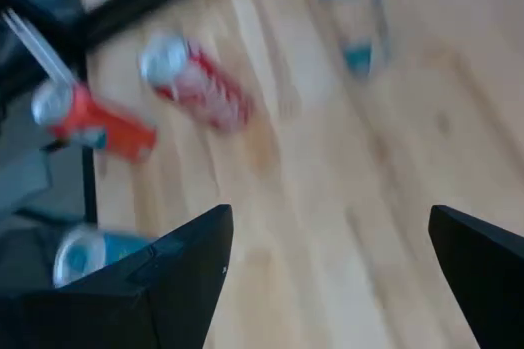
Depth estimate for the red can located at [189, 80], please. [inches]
Roughly 12 inches.
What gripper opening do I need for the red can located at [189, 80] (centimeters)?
Looks like 5 centimeters.
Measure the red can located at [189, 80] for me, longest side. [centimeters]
That's around 13 centimeters.
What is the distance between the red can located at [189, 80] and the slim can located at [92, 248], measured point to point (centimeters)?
Around 16 centimeters, point to point.
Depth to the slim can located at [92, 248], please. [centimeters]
It's about 25 centimeters away.
